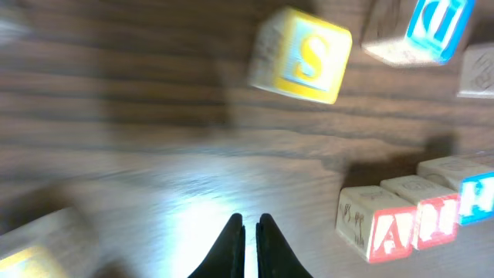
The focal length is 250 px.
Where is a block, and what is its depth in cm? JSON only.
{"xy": [302, 49], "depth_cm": 9.9}
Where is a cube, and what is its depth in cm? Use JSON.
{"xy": [415, 27], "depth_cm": 11.0}
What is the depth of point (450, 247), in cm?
19.8
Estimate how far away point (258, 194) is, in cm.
14.2
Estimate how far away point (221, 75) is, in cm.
12.2
